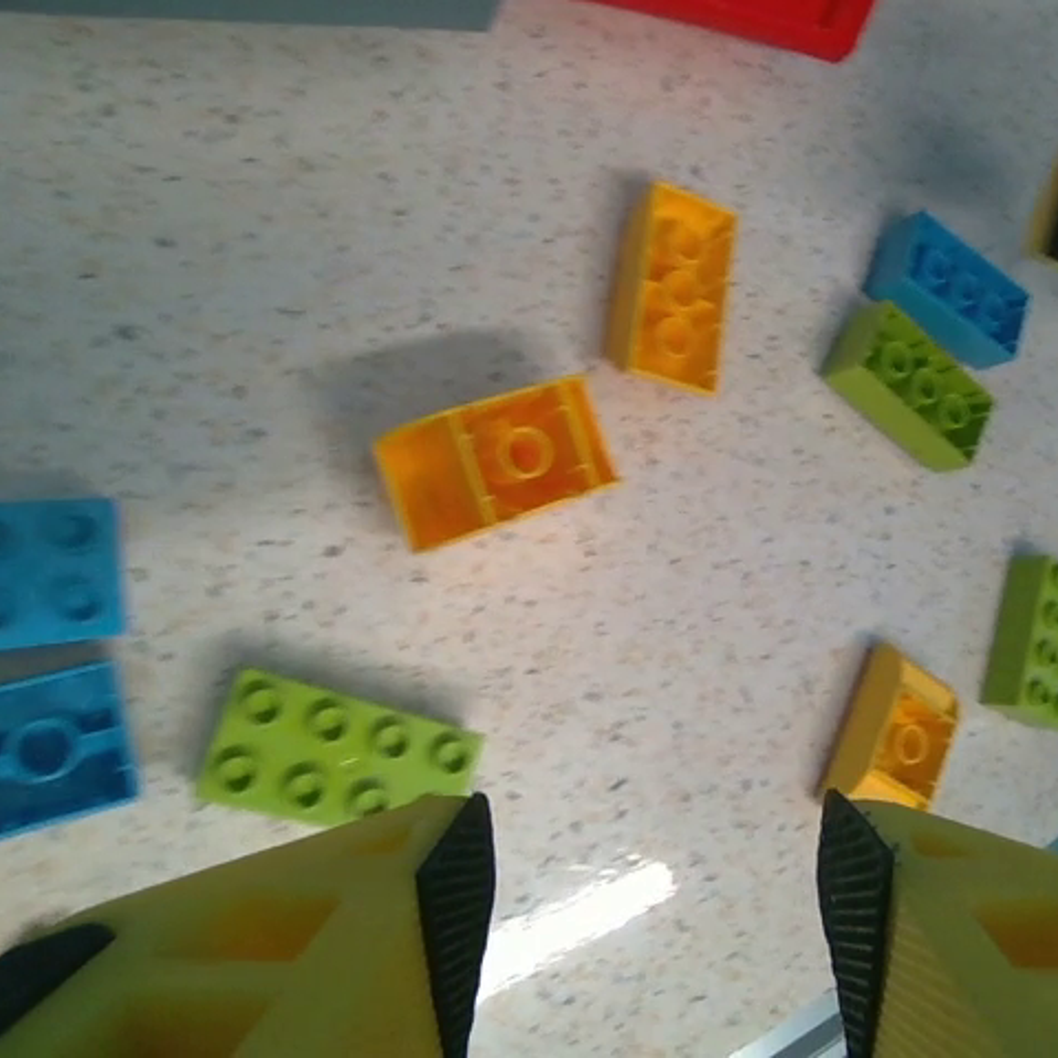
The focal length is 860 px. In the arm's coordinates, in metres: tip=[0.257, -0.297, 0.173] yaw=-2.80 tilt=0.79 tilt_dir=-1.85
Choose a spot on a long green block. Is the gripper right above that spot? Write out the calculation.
Long green block: pixel (338, 750)
Going straight down, the gripper lands at: (376, 732)
Offset right in the image ~ -0.008 m
Offset up in the image ~ -0.004 m
Image right, in the arm's axes = (cos(yaw), sin(yaw)) = (cos(-2.80), sin(-2.80)) = (-0.942, -0.335)
Image up, in the arm's axes = (-sin(yaw), cos(yaw)) = (0.335, -0.942)
Move = offset right * image right + offset up * image up = -0.008 * (-0.942, -0.335) + (-0.004) * (0.335, -0.942) = (0.006, 0.006) m
Target = tip + move = (0.257, -0.297) + (0.006, 0.006) = (0.263, -0.291) m
Distance to move = sqrt(0.006**2 + 0.006**2) = 0.008 m
Lined up (within 0.02 m)? 0.008 < 0.02, so yes
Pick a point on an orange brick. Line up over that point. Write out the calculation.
Orange brick: pixel (523, 459)
Going straight down, the gripper lands at: (376, 732)
Offset right in the image ~ 0.030 m
Offset up in the image ~ 0.070 m
Image right, in the arm's axes = (cos(yaw), sin(yaw)) = (cos(-2.80), sin(-2.80)) = (-0.942, -0.335)
Image up, in the arm's axes = (-sin(yaw), cos(yaw)) = (0.335, -0.942)
Move = offset right * image right + offset up * image up = 0.030 * (-0.942, -0.335) + 0.070 * (0.335, -0.942) = (-0.005, -0.076) m
Target = tip + move = (0.257, -0.297) + (-0.005, -0.076) = (0.252, -0.373) m
Distance to move = sqrt((-0.005)**2 + (-0.076)**2) = 0.076 m
Lined up to begin with (within 0.02 m)? 0.076 >= 0.02, so no
